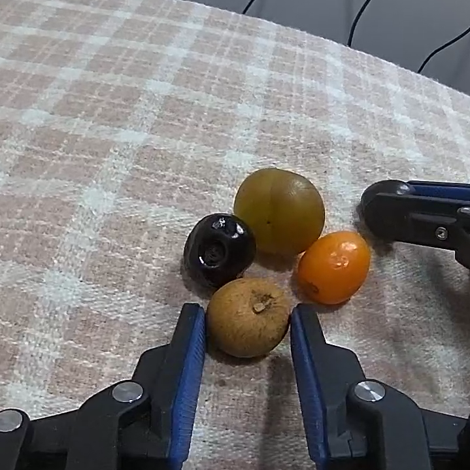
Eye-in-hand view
1. Project the centers of the small orange fruit @ (x=334, y=266) and the dark fruit @ (x=221, y=245) onto the image's horizontal axis. Which end of the resulting interval, left or right, comes from the dark fruit @ (x=221, y=245)?
1) left
2) right
1) left
2. If this photo were rotated a quarter turn clockwise, would the small orange fruit @ (x=334, y=266) end up below or above the dark fruit @ (x=221, y=245)?
1) below
2) above
1) below
